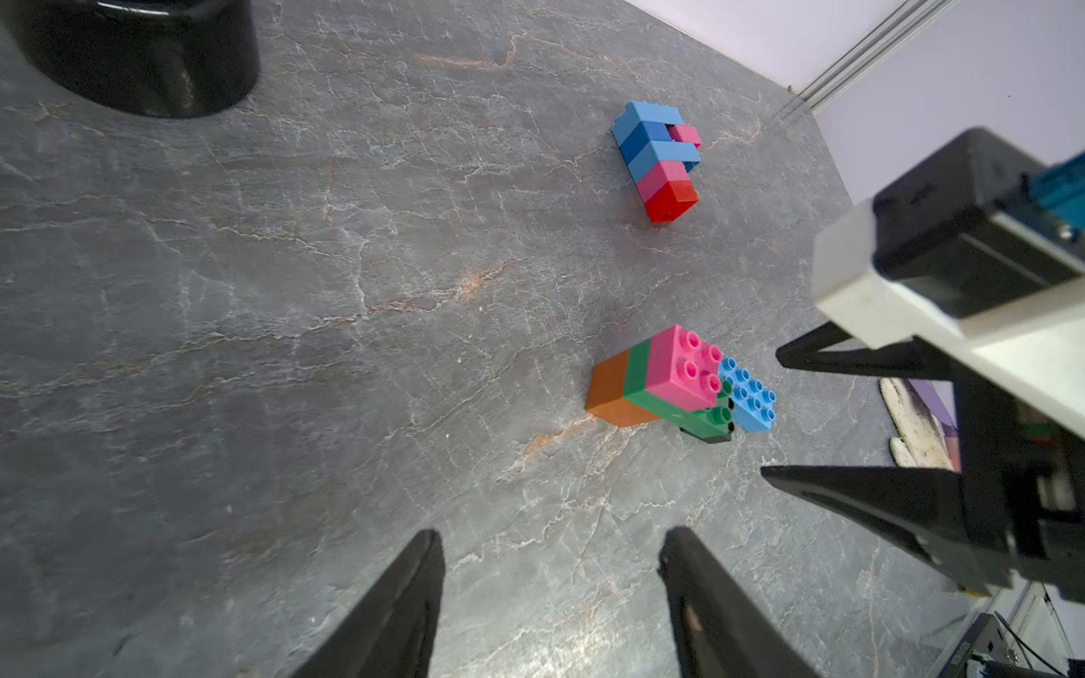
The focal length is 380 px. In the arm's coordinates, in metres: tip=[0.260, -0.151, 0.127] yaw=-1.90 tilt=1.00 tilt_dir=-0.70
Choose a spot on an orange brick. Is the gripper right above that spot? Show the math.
Orange brick: at (608, 405)
Spot straight below the gripper: (433, 536)
Error right in the picture ~ 0.095 m
Error up in the picture ~ 0.066 m
Picture right, in the arm's axes = (cos(yaw), sin(yaw)) = (cos(-1.90), sin(-1.90)) = (-0.323, -0.946)
Picture up, in the arm's axes = (-sin(yaw), cos(yaw)) = (0.946, -0.323)
Move = error right * picture right + error up * picture up = 0.095 * (-0.323, -0.946) + 0.066 * (0.946, -0.323) = (0.032, -0.111) m
Goal = tip + move = (0.260, -0.151) + (0.032, -0.111) = (0.292, -0.262) m
Length of the move = sqrt(0.032**2 + (-0.111)**2) = 0.116 m
Lined up (within 0.02 m)? 0.116 >= 0.02, so no
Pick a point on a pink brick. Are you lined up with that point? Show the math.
Pink brick: at (684, 361)
Spot straight below the gripper: (433, 536)
Error right in the picture ~ 0.102 m
Error up in the picture ~ 0.077 m
Picture right, in the arm's axes = (cos(yaw), sin(yaw)) = (cos(-1.90), sin(-1.90)) = (-0.323, -0.946)
Picture up, in the arm's axes = (-sin(yaw), cos(yaw)) = (0.946, -0.323)
Move = error right * picture right + error up * picture up = 0.102 * (-0.323, -0.946) + 0.077 * (0.946, -0.323) = (0.040, -0.121) m
Goal = tip + move = (0.260, -0.151) + (0.040, -0.121) = (0.300, -0.272) m
Length of the move = sqrt(0.040**2 + (-0.121)**2) = 0.127 m
Lined up (within 0.02 m)? 0.127 >= 0.02, so no
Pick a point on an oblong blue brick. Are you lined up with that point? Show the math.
Oblong blue brick: at (657, 151)
Spot straight below the gripper: (433, 536)
Error right in the picture ~ 0.149 m
Error up in the picture ~ 0.278 m
Picture right, in the arm's axes = (cos(yaw), sin(yaw)) = (cos(-1.90), sin(-1.90)) = (-0.323, -0.946)
Picture up, in the arm's axes = (-sin(yaw), cos(yaw)) = (0.946, -0.323)
Move = error right * picture right + error up * picture up = 0.149 * (-0.323, -0.946) + 0.278 * (0.946, -0.323) = (0.215, -0.231) m
Goal = tip + move = (0.260, -0.151) + (0.215, -0.231) = (0.475, -0.382) m
Length of the move = sqrt(0.215**2 + (-0.231)**2) = 0.316 m
Lined up (within 0.02 m)? 0.316 >= 0.02, so no
